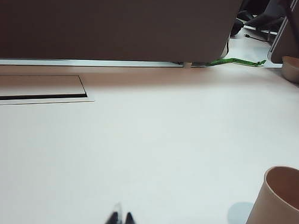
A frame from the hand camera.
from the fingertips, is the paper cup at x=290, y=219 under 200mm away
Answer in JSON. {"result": false}
